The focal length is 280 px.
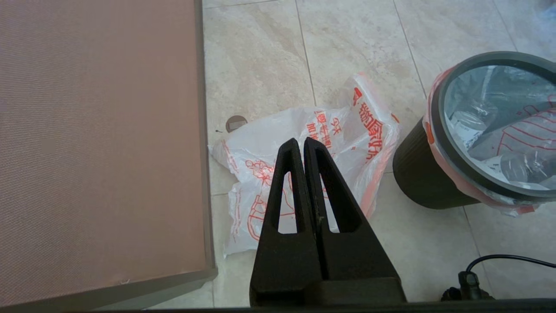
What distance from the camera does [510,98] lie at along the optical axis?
0.54 metres

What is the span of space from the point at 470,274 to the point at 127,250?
0.58 m

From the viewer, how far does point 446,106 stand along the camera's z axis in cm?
52.6

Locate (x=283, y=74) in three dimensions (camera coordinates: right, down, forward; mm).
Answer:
(18, -252, 826)

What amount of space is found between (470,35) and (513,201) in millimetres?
633

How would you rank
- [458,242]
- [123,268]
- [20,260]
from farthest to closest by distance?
1. [458,242]
2. [123,268]
3. [20,260]

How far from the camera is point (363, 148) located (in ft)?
1.82

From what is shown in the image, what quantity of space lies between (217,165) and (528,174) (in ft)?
2.06

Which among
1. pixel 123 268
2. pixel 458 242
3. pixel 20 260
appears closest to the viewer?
pixel 20 260

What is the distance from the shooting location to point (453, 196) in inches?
21.84

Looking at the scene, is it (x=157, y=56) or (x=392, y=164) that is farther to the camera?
(x=392, y=164)

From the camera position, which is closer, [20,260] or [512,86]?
[20,260]

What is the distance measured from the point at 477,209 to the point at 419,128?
11.98 inches

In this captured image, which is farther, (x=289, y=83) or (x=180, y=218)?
(x=289, y=83)

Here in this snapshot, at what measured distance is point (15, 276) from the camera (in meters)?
0.23

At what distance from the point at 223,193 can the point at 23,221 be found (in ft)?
1.52

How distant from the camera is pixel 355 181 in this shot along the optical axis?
572mm

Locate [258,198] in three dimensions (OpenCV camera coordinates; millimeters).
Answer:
(-41, 81, 610)

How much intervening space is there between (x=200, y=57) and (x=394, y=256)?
2.359 ft

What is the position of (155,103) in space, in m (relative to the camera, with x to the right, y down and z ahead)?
(-0.208, -0.098, 0.482)

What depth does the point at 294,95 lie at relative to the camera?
804mm

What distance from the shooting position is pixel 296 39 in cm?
86.9

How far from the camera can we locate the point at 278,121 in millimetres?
722
